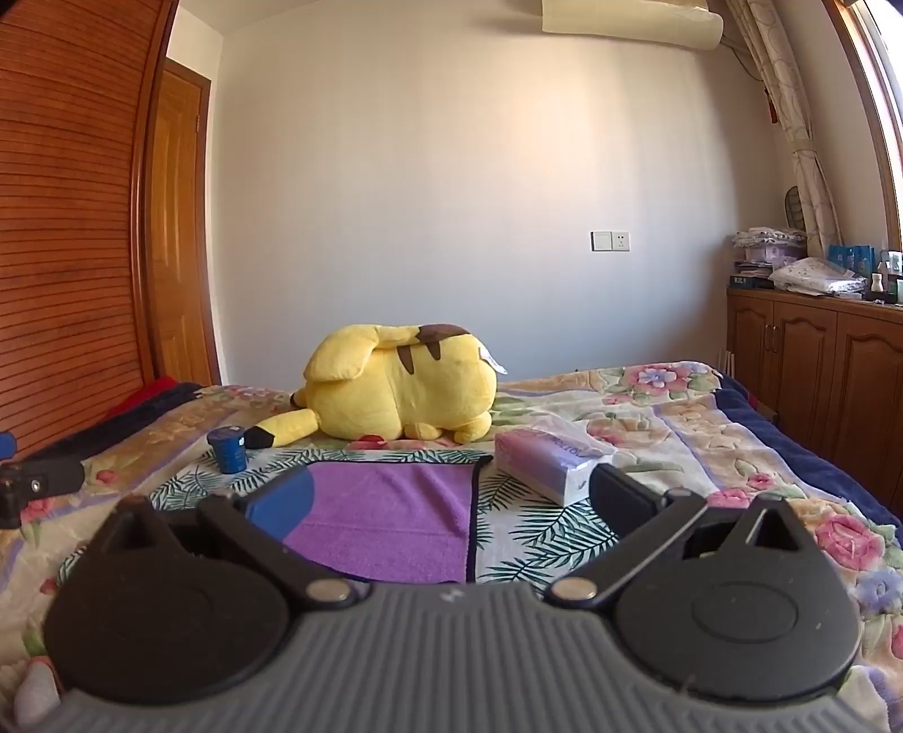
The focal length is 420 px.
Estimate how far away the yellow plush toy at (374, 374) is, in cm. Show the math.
Physical span ≈ 21.4 cm
Endpoints: (373, 325), (376, 435)
Apparent span = √((376 − 373)² + (435 − 325)²) = 110 px
Distance = focal length × physical span ÷ apparent span = 420 × 21.4 ÷ 110 = 81.7 cm
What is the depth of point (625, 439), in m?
0.70
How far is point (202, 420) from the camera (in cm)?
82.3
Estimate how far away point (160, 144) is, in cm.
133.9
